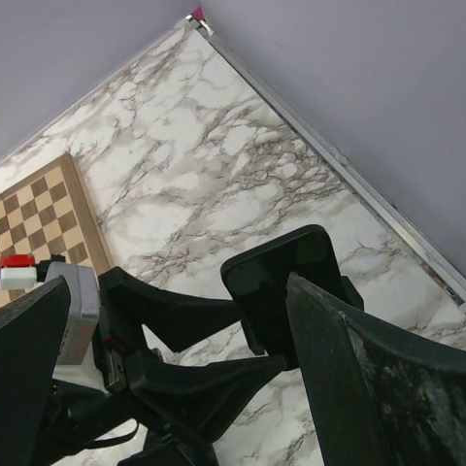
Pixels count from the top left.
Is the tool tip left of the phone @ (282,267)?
yes
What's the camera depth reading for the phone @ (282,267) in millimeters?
238 mm or so.
